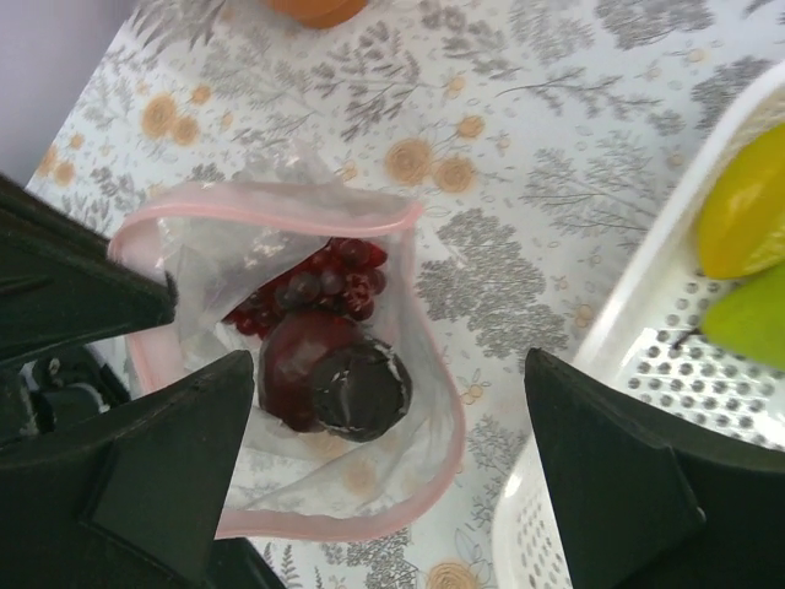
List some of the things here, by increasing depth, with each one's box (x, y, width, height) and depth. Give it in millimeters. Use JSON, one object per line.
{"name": "yellow fruit", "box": [698, 124, 87, 155], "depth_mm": 264}
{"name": "green pear", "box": [700, 264, 85, 107], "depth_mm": 268}
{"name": "white plastic basket", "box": [493, 63, 292, 526], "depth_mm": 309}
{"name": "red grape bunch", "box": [223, 238, 165, 102], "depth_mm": 329}

